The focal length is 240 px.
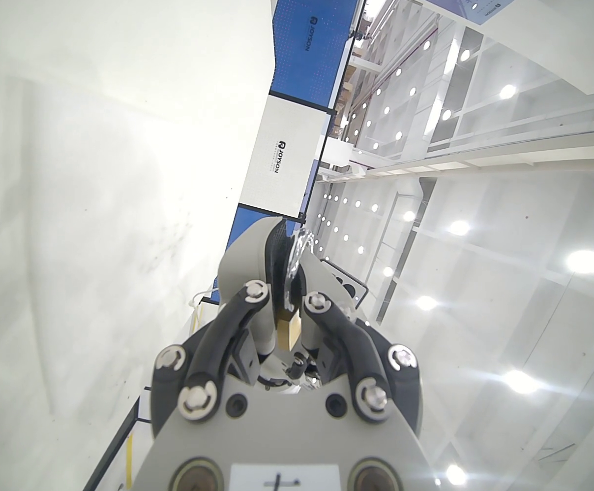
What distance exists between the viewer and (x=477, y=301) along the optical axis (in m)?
5.13

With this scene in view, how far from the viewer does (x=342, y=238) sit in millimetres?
11420

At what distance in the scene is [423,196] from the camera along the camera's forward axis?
7451 millimetres

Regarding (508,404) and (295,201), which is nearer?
(295,201)

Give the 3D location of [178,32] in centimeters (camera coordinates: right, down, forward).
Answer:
(-8.1, -14.6, 14.9)

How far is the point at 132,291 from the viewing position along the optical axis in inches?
7.85

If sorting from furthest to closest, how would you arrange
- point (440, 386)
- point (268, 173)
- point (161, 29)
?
point (440, 386) > point (268, 173) > point (161, 29)

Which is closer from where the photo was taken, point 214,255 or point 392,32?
point 214,255

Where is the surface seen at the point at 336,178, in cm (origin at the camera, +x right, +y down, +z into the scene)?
(193.2, -326.3, 1148.6)

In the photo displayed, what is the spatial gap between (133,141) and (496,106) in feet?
24.24

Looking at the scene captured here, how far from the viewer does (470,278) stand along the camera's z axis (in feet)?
17.70

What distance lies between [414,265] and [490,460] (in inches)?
185.51

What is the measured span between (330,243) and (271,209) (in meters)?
9.33

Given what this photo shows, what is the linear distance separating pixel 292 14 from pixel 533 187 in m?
5.20

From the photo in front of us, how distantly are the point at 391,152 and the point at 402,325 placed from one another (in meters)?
6.23

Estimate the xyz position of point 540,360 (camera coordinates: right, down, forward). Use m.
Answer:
(4.126, 1.941, 3.718)

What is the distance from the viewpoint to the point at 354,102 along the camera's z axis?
11548 mm

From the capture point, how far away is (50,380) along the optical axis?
0.13 m

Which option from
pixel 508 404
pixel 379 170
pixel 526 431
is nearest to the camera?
pixel 526 431

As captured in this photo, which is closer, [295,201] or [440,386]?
[295,201]

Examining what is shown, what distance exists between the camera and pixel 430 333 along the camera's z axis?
6.26 m

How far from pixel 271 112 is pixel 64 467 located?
3086 millimetres

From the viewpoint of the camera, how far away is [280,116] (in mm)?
2719
